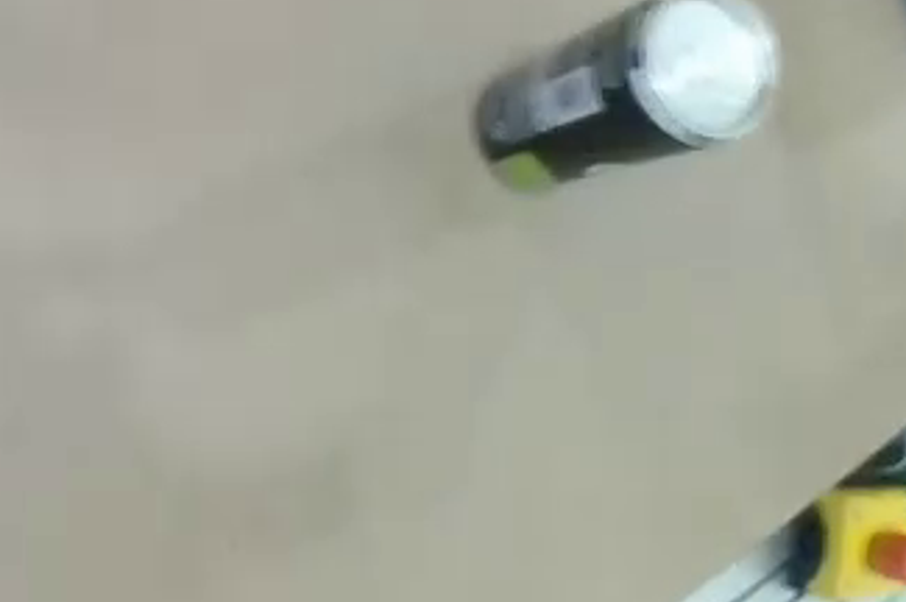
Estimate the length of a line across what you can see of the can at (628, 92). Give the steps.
Actual span ≈ 5.0 cm
Opposite edges: (611, 22), (645, 160)
Apparent span = √((645 - 611)² + (160 - 22)²) = 142 px
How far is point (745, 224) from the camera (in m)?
0.503
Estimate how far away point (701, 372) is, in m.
0.498
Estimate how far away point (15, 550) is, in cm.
36.3
